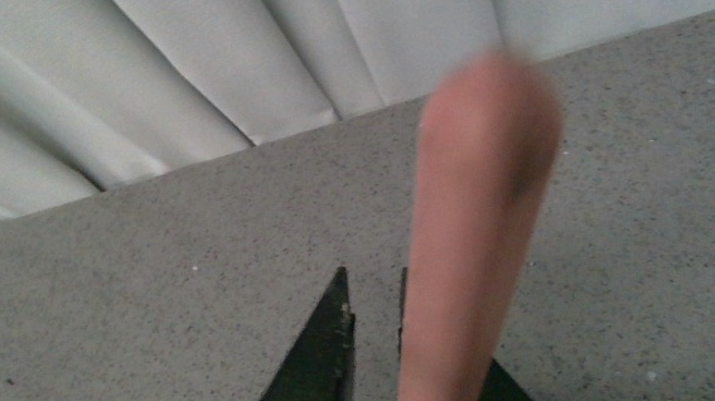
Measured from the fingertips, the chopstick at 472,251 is 0.058 meters away.
